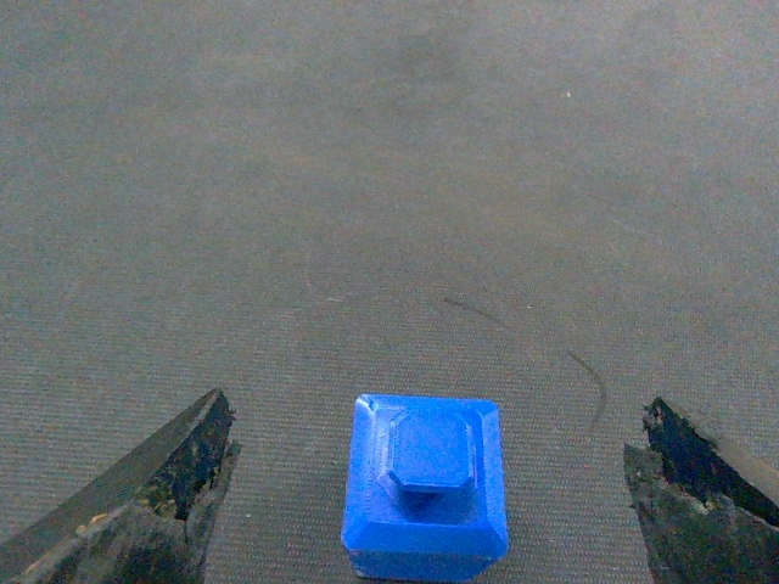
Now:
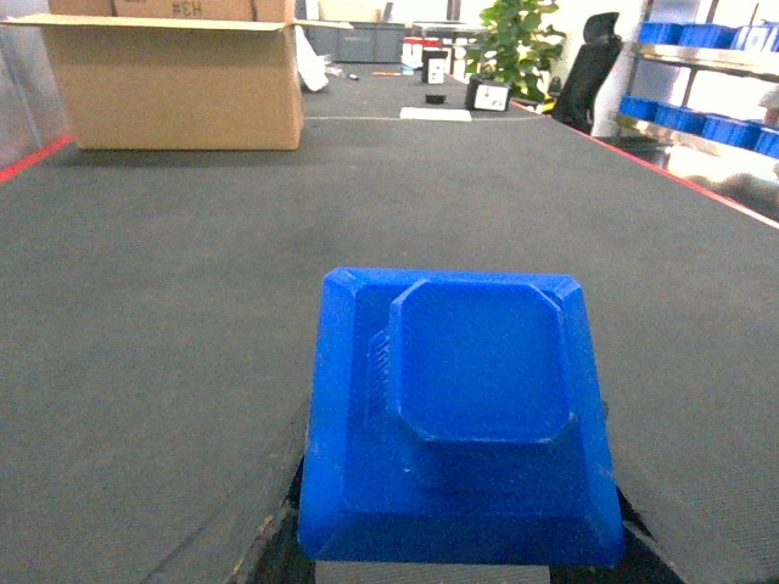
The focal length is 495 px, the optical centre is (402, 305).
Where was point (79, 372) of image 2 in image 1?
[60, 247]
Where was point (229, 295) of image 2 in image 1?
[292, 136]
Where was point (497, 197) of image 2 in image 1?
[722, 6]
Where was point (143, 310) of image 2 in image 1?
[166, 149]
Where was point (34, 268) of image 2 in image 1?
[37, 59]
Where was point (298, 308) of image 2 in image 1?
[393, 174]
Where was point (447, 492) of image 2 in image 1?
moved
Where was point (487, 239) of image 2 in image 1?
[704, 81]
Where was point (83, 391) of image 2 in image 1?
[59, 282]
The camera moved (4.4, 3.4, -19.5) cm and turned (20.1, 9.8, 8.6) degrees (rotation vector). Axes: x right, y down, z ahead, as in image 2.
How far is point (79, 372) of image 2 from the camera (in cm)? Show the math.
Match in image 1: (60, 247)
Lens distortion: small
Corrected for the turn = (60, 247) rotated by (-20.1, -9.8, -8.6) degrees = (-95, 499)
Shift in x = -95 - 79 = -174 px
Pixels from centre = -95 - 402 = -497 px
Depth = (focal length * move right - pixels from centre * move ahead) / shift = (495 * 4.4 - (-497) * (-19.5)) / (-174) = (2178 - 9691.5) / (-174) = -7513.5 / (-174) = 43.2 cm
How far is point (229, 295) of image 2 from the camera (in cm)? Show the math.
Match in image 1: (292, 136)
Lens distortion: small
Corrected for the turn = (292, 136) rotated by (-20.1, -9.8, -8.6) degrees = (195, 336)
Shift in y = 336 - 295 = 41 px
Pixels from centre = 336 - 305 = 31 px
Depth = (focal length * move down - pixels from centre * move ahead) / shift = (495 * 3.4 - 31 * (-19.5)) / 41 = (1683 - (-604.5)) / 41 = 2287.5 / 41 = 55.8 cm
